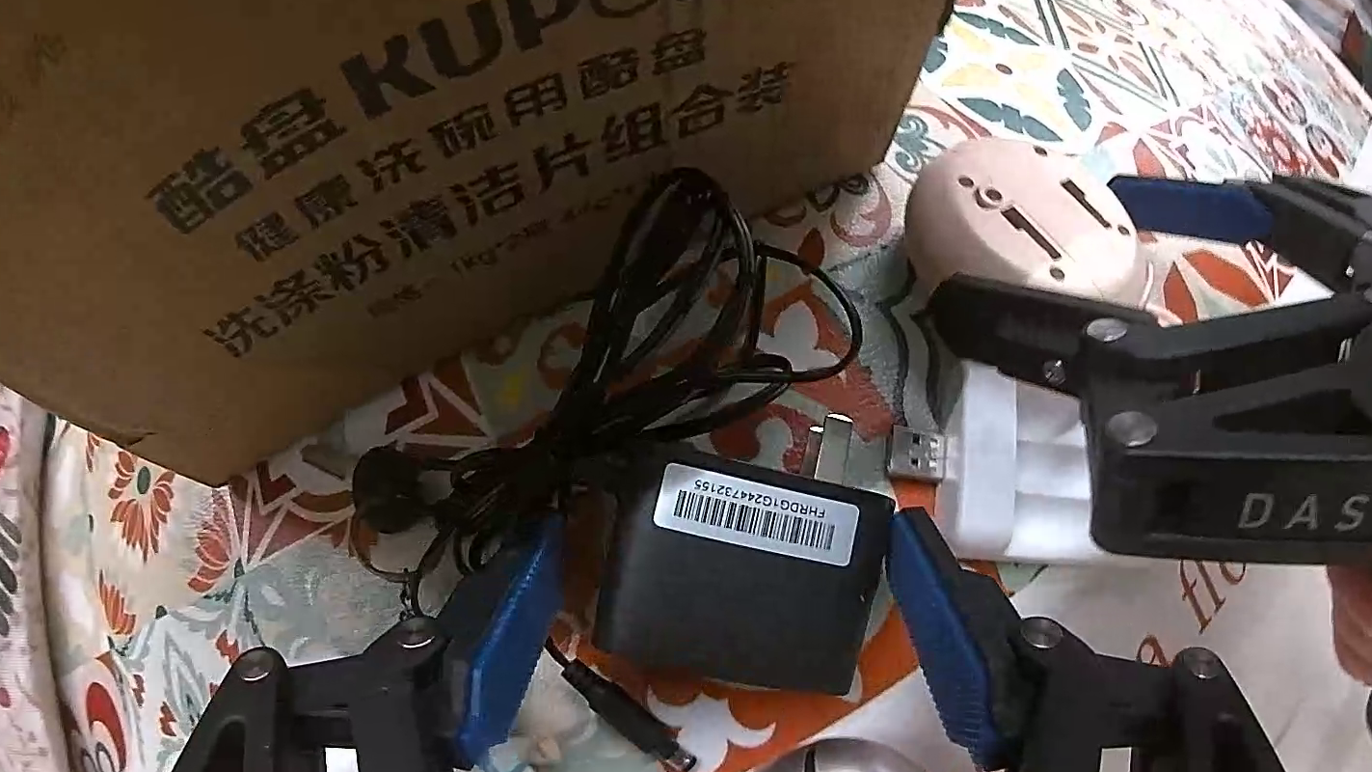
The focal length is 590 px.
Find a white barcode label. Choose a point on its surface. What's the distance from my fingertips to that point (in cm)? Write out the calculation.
Where the fingertips would meet: at (726, 520), depth ≈ 13.1 cm
White barcode label: at (710, 504), depth ≈ 10.2 cm
Forward = object depth - fingertip depth = 10.2 - 13.1 = -2.9 cm
Right of the fingertips ≈ -0.3 cm
Down from the fingertips ≈ -1.1 cm
Distance = √(forward² + right² + down²) = √((-2.9)² + (-0.3)² + (-1.1)²) = 3.1 cm
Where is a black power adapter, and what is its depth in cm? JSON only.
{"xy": [741, 574], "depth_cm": 10.0}
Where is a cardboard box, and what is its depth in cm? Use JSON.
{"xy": [335, 51], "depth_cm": 6.0}
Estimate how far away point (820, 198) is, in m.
0.169
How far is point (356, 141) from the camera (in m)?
0.074
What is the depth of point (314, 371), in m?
0.113
